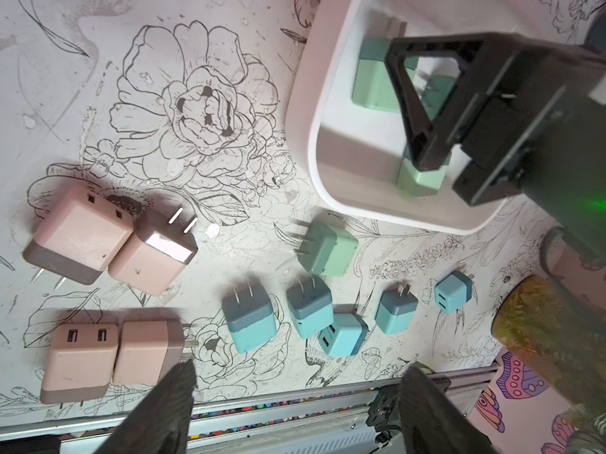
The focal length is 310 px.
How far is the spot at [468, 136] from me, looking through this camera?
approximately 14.7 cm
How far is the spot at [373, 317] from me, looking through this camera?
approximately 40.6 cm
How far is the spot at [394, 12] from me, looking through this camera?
approximately 23.9 cm
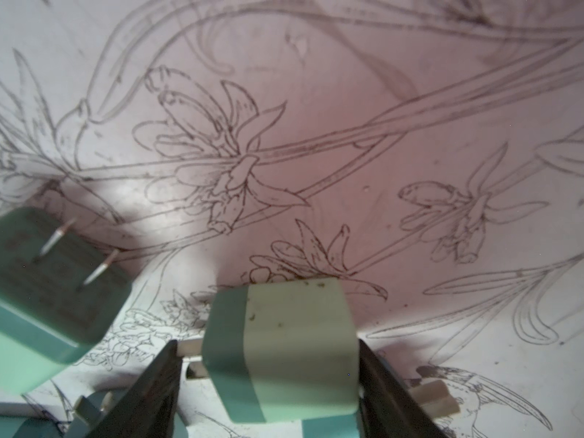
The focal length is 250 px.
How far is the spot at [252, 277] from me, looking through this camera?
approximately 9.1 cm
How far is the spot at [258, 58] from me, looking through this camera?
approximately 5.9 cm
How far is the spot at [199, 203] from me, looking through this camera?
approximately 7.5 cm
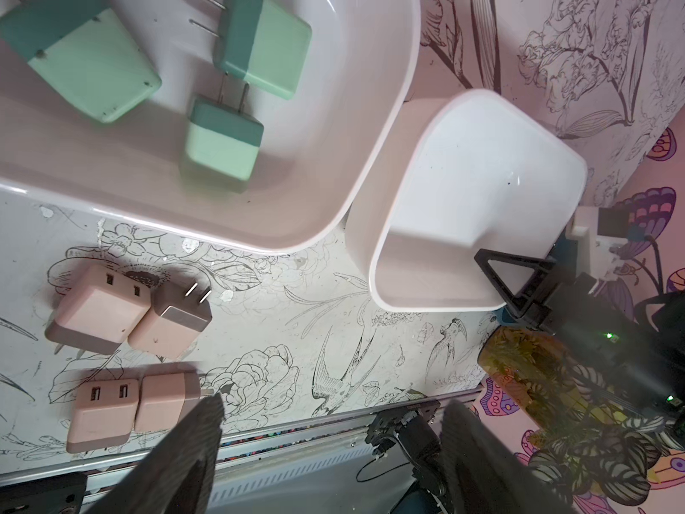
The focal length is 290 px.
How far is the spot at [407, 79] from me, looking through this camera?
approximately 16.7 cm
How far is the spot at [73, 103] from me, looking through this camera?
approximately 13.0 cm
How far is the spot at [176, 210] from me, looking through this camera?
approximately 15.3 cm
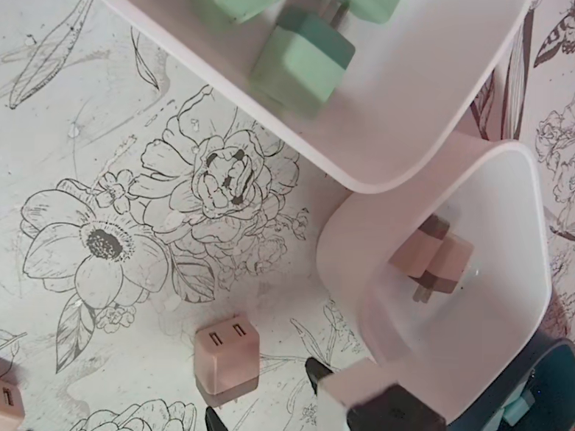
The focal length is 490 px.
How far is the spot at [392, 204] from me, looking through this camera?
approximately 32.8 cm
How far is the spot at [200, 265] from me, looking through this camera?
approximately 31.5 cm
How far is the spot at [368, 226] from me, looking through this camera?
approximately 33.1 cm
